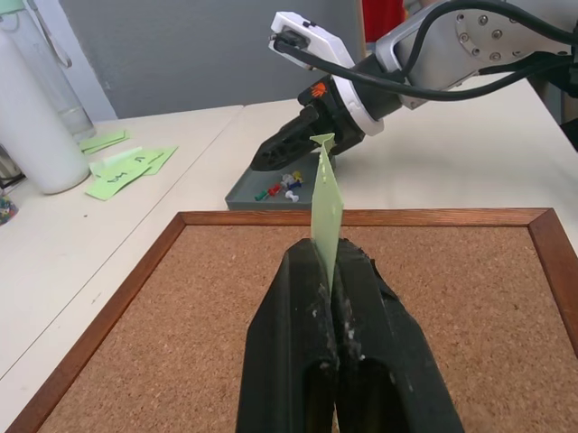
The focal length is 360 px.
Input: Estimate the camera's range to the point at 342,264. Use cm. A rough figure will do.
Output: Close to 7 cm.
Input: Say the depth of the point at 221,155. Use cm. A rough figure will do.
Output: I'd estimate 46 cm.
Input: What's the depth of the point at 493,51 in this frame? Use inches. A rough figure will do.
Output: The camera is 9 in from the point at 493,51.
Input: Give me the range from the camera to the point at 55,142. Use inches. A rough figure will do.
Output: Maybe 18 in.
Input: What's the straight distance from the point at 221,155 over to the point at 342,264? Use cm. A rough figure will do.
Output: 41 cm or so.
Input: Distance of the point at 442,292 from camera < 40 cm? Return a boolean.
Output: True
